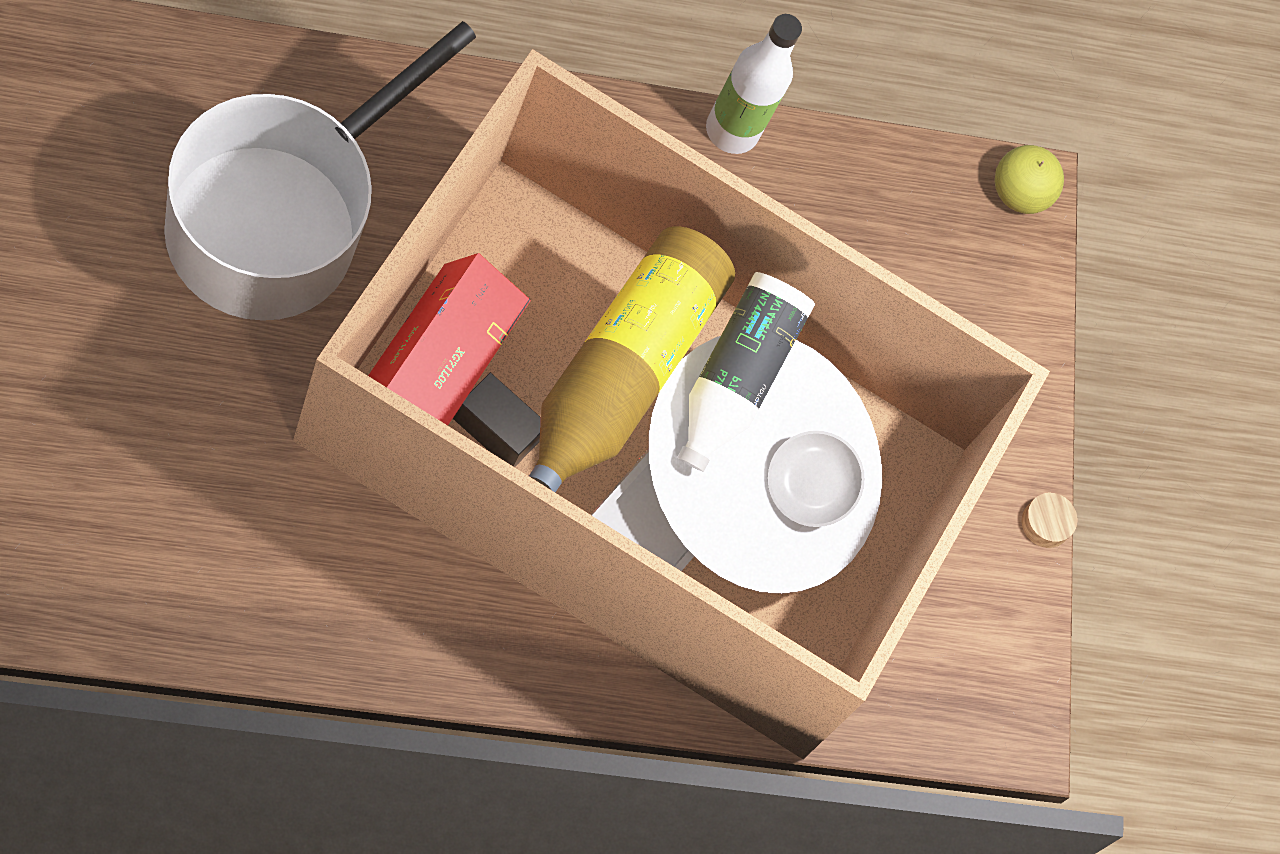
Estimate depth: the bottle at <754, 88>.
3.02 meters

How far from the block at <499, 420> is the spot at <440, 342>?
0.10 meters

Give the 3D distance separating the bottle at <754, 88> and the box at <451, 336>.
0.41 meters

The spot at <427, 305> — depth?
2.95 meters

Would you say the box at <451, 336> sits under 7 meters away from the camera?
Yep

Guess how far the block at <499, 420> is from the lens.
2.93 meters

